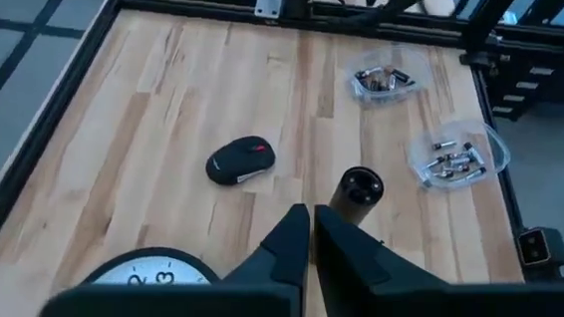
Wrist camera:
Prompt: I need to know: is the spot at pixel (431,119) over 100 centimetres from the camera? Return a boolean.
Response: False

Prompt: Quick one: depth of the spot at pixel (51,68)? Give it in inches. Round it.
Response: Approx. 64 inches

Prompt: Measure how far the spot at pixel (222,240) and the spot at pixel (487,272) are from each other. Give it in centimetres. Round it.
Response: Approx. 39 centimetres

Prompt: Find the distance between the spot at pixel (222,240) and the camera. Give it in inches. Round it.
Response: Approx. 18 inches

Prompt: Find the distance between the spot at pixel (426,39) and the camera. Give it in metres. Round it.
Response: Approx. 0.71 metres

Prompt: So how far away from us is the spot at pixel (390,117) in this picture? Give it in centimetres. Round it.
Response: Approx. 60 centimetres

